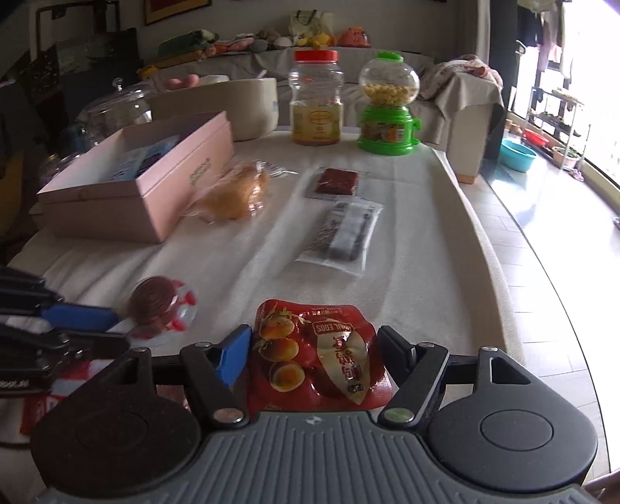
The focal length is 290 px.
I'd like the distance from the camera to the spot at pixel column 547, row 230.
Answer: About 118.0 cm from the camera.
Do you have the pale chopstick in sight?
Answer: no
